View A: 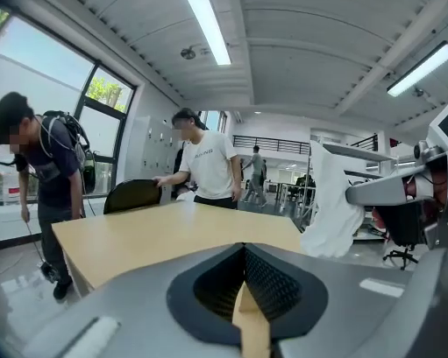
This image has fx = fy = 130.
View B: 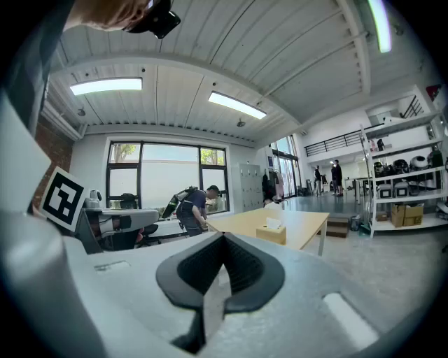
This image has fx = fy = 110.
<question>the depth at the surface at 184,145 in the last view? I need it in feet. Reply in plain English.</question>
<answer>From the look of it, the surface at 184,145 in the last view is 9.3 feet from the camera.</answer>
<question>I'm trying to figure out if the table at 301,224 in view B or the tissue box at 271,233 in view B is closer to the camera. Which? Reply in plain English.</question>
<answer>Depth-wise, of the table at 301,224 in view B and the tissue box at 271,233 in view B, the nearer is the tissue box.</answer>
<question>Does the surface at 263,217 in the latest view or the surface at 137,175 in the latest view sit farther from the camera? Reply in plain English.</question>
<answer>Out of the surface at 263,217 in the latest view and the surface at 137,175 in the latest view, the one further from the camera is the surface at 137,175 in the latest view.</answer>
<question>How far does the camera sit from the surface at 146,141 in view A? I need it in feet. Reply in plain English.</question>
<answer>The distance between the lens and the surface at 146,141 in view A is 6.4 feet.</answer>
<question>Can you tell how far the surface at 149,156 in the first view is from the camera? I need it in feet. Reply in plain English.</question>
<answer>The surface at 149,156 in the first view appears at a camera distance of 6.8 feet.</answer>
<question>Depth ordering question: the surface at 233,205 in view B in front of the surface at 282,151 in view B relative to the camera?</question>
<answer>yes</answer>
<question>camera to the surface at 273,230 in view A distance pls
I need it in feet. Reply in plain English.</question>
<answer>The distance from the camera to the surface at 273,230 in view A is 2.1 feet.</answer>
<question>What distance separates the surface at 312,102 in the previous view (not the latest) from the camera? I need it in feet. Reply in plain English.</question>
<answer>The z-distance from the camera to the surface at 312,102 in the previous view (not the latest) is 7.1 feet.</answer>
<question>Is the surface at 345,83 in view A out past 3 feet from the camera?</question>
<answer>yes</answer>
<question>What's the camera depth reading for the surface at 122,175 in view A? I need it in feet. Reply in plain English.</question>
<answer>The surface at 122,175 in view A sits 6.9 feet from the camera.</answer>
